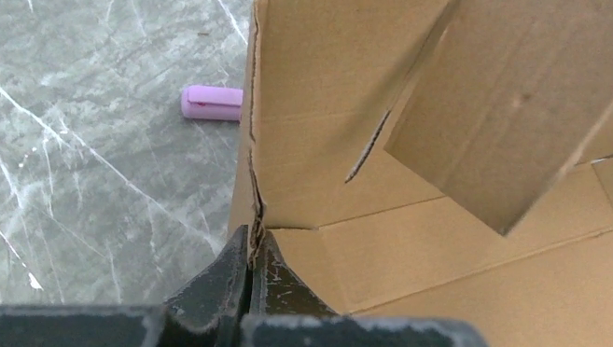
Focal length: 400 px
Prompt: Q: distance between the surface at (167, 296) and the surface at (336, 145), in centimetres? Tell me briefly.
Response: Somewhere around 13.1 centimeters.

Prompt: Where along the depth axis is the surface at (177, 101), counting from the camera, in centimetres? Tell me briefly.
Response: It's 29.3 centimeters away.

Prompt: Which sits in front relative to the camera, the surface at (164, 77) or the surface at (336, 145)? Tell me briefly.
Response: The closer one is the surface at (336, 145).

Prompt: What distance separates the surface at (167, 296) from the camera, in centimetres? Tell me briefly.
Response: About 22.5 centimeters from the camera.

